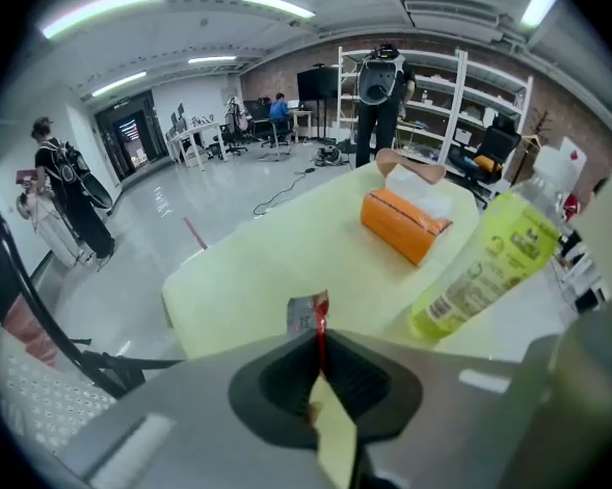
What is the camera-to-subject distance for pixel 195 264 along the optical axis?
25.8cm

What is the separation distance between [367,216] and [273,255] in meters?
0.19

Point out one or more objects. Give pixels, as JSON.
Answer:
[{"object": "packet", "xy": [304, 315]}]

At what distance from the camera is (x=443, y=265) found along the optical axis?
226 millimetres

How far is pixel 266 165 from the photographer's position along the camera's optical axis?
2109 millimetres

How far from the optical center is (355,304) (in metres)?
0.19

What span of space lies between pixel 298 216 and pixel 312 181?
137.4 cm

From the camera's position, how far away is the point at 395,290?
20.3cm

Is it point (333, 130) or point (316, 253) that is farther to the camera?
point (333, 130)

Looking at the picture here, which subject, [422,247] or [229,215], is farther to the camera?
[229,215]

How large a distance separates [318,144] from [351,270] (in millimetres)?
3648

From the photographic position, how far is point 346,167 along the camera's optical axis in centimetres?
190.3

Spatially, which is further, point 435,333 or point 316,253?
point 316,253

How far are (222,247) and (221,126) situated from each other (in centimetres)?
352.0

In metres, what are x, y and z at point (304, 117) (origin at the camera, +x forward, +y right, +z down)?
(3.374, -0.075, -3.208)

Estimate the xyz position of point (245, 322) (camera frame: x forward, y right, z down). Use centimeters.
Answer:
(18.4, -7.9, 10.0)

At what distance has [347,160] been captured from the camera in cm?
216.7

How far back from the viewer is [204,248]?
37.13 inches
